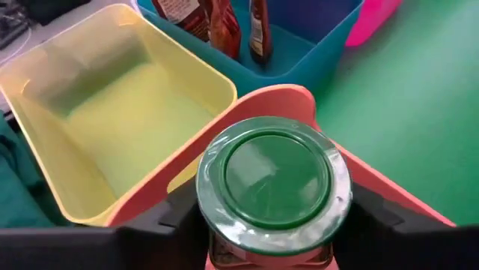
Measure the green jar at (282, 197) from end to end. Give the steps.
True size ~ 4.3 cm
Opposite edges: (219, 134), (328, 243)
Size in pixels = sqrt((328 - 219)**2 + (243 - 134)**2) = 154 px
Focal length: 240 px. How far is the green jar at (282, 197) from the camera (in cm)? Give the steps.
Distance = focal length * true size / size in pixels = 240 * 4.3 / 154 = 6.7 cm
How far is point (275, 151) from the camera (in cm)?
7.3
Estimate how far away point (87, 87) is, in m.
0.259
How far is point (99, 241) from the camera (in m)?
0.035
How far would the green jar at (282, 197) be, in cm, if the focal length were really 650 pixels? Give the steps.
Distance = focal length * true size / size in pixels = 650 * 4.3 / 154 = 18.1 cm
